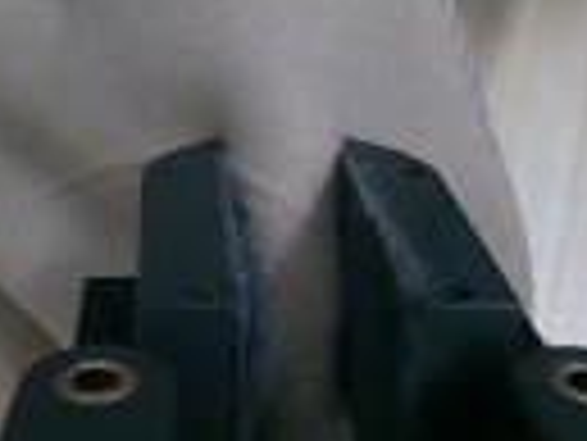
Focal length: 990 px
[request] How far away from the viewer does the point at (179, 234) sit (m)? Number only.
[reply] 0.087
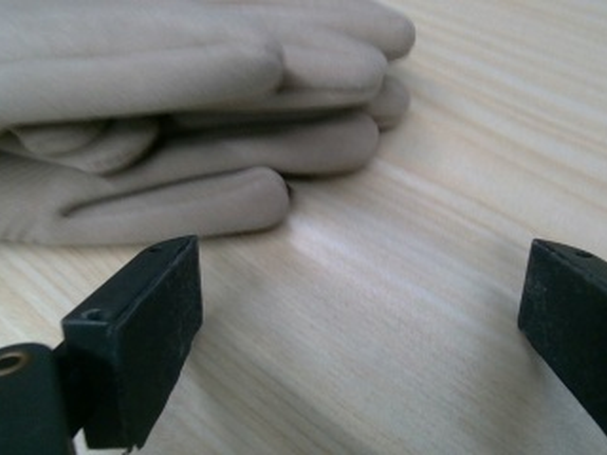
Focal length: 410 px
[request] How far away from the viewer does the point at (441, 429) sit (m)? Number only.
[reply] 0.092
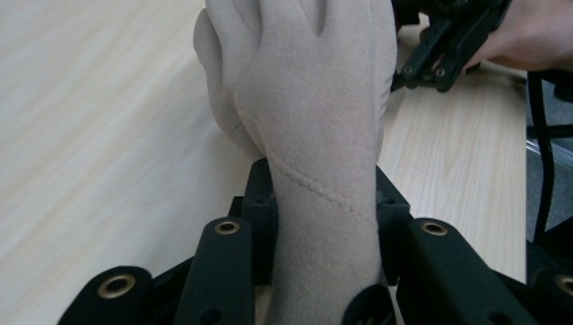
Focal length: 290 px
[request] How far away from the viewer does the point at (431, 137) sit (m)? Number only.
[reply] 0.252
